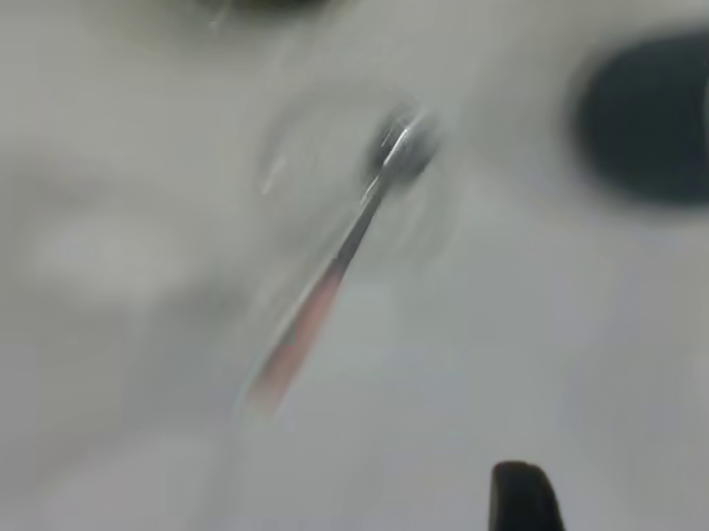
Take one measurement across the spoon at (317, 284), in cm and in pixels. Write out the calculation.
Physical size: about 14.7 cm
Edge pixels: (249, 392), (424, 115)
Size in the image = sqrt((424 - 249)^2 + (392 - 115)^2) = 328 px
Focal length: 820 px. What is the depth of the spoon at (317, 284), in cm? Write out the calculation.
Distance = focal length * physical size / size in the image = 820 * 14.7 / 328 = 36.8 cm
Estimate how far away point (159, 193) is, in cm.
32.9
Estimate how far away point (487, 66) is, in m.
0.389
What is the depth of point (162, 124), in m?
0.328
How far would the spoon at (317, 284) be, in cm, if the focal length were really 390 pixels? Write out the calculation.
Distance = focal length * physical size / size in the image = 390 * 14.7 / 328 = 17.5 cm
